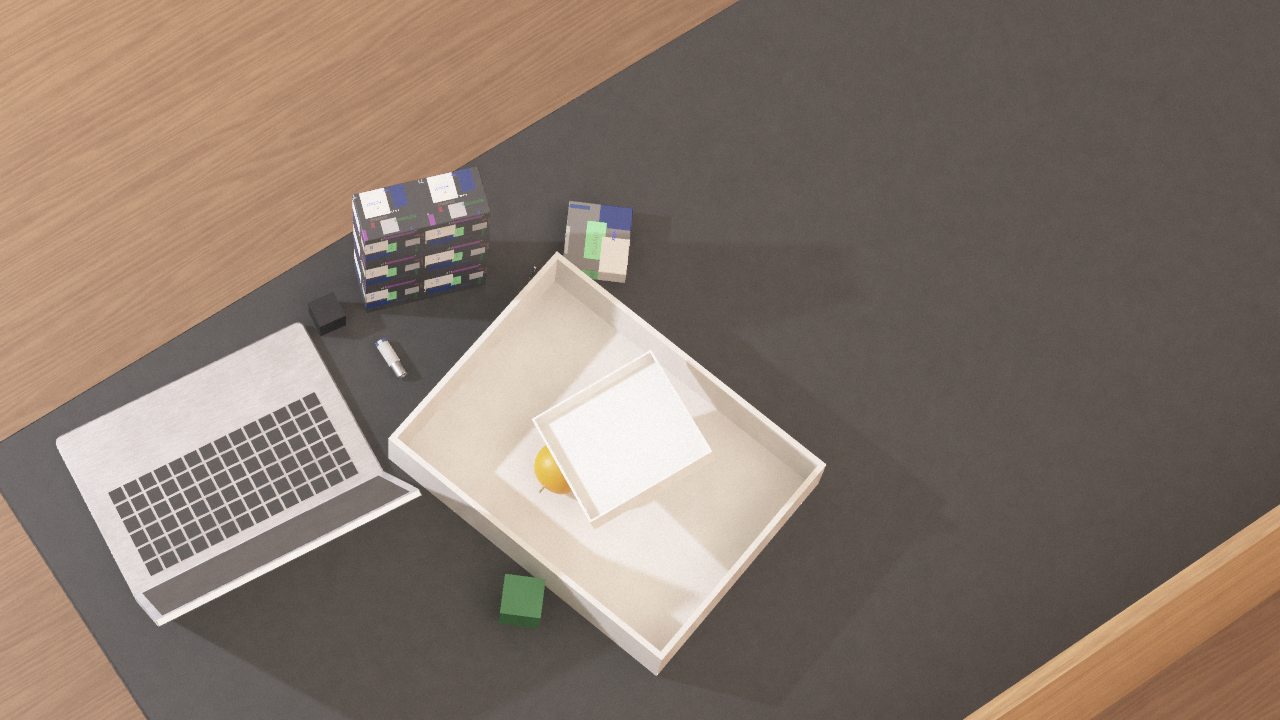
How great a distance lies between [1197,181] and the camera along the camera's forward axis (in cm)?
385.1

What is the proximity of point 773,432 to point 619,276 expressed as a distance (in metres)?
0.273

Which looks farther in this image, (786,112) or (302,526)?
(786,112)

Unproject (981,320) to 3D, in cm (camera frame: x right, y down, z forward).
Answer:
(40.7, -4.7, 377.1)

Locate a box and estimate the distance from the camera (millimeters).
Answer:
[598, 240], 3739 millimeters

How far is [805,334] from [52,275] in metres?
1.222

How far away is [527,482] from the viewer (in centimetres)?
366.0

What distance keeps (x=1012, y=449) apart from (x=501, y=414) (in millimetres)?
601

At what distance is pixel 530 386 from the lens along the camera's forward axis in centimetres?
369.9

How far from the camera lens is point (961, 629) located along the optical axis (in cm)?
364.3

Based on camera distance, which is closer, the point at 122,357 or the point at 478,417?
the point at 478,417

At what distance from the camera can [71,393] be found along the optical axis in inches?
171.90

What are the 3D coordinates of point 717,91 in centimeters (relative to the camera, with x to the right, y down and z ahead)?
(9.4, -32.6, 384.4)

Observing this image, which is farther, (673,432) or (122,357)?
(122,357)

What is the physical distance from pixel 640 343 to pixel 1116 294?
1.903ft

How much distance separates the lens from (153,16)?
456.2 cm

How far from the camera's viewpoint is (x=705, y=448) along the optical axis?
3559mm

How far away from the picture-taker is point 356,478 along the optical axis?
3.638m
